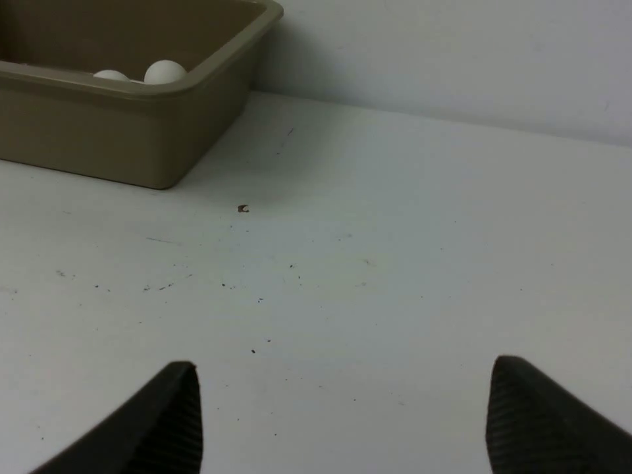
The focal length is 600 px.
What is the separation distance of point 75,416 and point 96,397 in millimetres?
13

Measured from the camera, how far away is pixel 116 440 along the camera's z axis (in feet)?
0.28

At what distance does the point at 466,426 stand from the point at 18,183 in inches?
14.38

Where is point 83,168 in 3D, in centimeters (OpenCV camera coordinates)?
(-17.4, -5.1, 45.5)

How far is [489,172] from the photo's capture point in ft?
1.63

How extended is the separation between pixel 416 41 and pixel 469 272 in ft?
0.85

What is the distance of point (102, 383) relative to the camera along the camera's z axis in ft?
1.01

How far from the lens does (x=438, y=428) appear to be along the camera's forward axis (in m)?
0.29

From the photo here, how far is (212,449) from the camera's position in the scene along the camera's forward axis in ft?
0.91

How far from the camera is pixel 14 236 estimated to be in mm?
405

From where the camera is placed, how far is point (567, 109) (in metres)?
0.56

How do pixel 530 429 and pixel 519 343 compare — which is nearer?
pixel 530 429

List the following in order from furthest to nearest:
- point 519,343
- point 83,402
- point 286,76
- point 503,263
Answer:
point 286,76 > point 503,263 > point 519,343 > point 83,402

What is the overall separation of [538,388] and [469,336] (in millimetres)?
251

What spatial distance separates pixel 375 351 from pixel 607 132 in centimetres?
37.1

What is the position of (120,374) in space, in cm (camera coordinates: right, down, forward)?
(-10.2, 7.2, 31.3)

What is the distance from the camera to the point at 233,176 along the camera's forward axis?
478 millimetres

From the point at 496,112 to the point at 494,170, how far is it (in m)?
0.10

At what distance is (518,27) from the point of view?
1.722ft

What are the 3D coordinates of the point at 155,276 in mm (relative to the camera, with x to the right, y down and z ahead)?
(-101, 25, 376)

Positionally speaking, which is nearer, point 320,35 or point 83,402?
point 83,402

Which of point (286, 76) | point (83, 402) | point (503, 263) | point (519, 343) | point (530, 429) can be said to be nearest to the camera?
point (530, 429)

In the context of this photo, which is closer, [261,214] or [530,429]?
[530,429]
